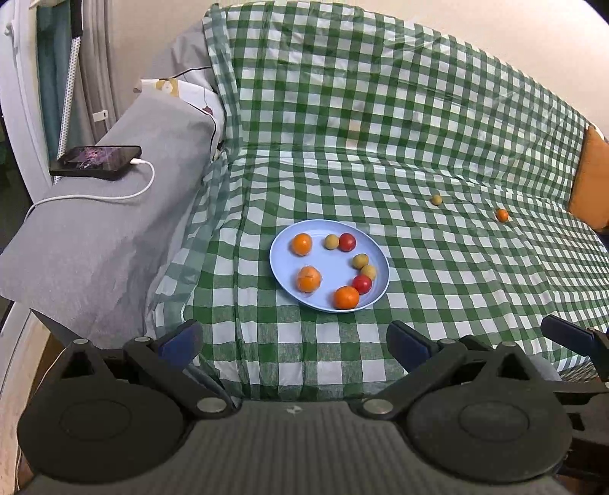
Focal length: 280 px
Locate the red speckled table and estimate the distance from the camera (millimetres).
I can't tell, because I don't see any red speckled table.
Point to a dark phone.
x=97, y=160
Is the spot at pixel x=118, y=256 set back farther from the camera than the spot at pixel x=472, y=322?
no
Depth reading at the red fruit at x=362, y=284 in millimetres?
Roughly 423 millimeters from the viewpoint.
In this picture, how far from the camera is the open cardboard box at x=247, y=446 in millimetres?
I can't tell, because I don't see any open cardboard box.
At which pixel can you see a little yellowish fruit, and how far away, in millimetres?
x=436, y=199, 635 millimeters
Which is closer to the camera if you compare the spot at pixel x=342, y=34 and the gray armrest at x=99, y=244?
The gray armrest at x=99, y=244, I think.
